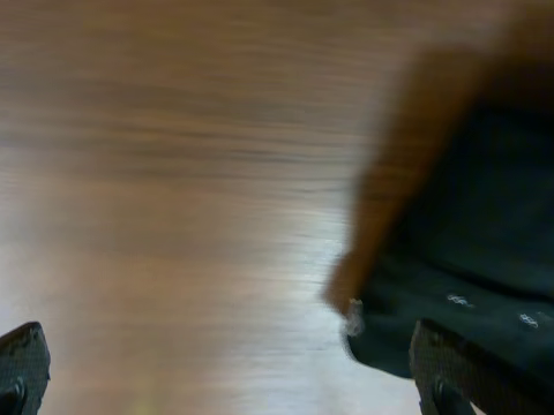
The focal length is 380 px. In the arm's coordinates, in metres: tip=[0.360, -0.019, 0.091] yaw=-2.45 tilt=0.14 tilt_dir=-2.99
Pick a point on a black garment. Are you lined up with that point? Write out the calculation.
Black garment: at (486, 269)
Spot straight below the gripper: (204, 171)
Error right in the picture: about 0.126 m
Error up in the picture: about -0.033 m
Picture right, in the arm's axes = (cos(yaw), sin(yaw)) = (cos(-2.45), sin(-2.45)) = (-0.770, -0.638)
Picture up, in the arm's axes = (-sin(yaw), cos(yaw)) = (0.638, -0.770)
Move = error right * picture right + error up * picture up = 0.126 * (-0.770, -0.638) + (-0.033) * (0.638, -0.770) = (-0.118, -0.055) m
Goal = tip + move = (0.360, -0.019) + (-0.118, -0.055) = (0.242, -0.074) m
Distance to move = sqrt((-0.118)^2 + (-0.055)^2) = 0.130 m
Lined up (within 0.02 m)? 0.130 >= 0.02, so no
